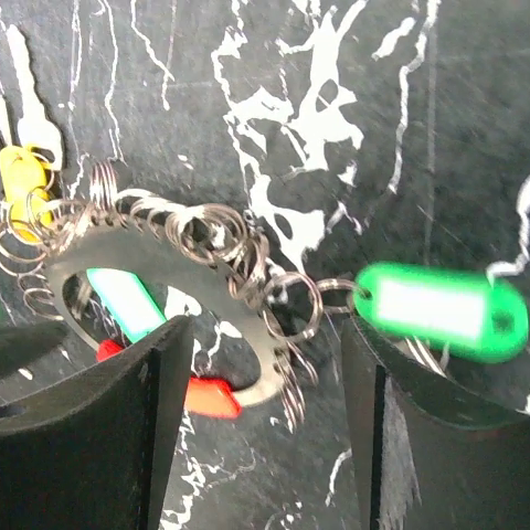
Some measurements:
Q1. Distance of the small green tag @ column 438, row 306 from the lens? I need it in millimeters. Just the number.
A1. 135

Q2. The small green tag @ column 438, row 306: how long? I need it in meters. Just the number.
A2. 0.047

